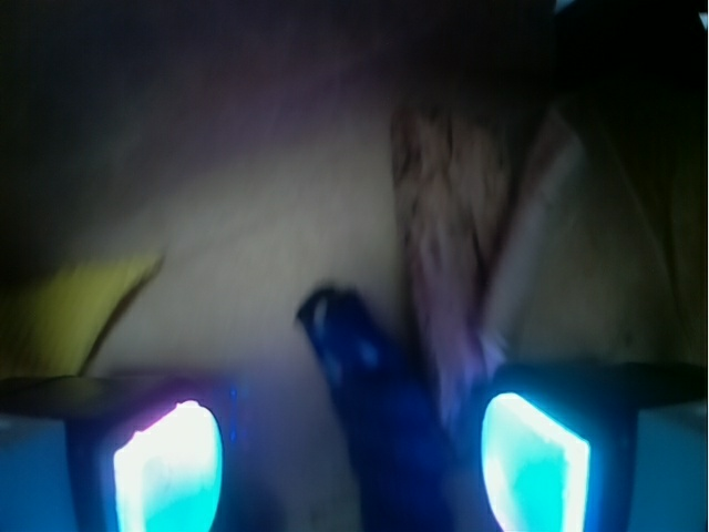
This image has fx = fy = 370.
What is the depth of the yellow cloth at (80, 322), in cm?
7.9
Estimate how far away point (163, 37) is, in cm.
7.6
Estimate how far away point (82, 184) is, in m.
0.07
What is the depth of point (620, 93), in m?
0.08
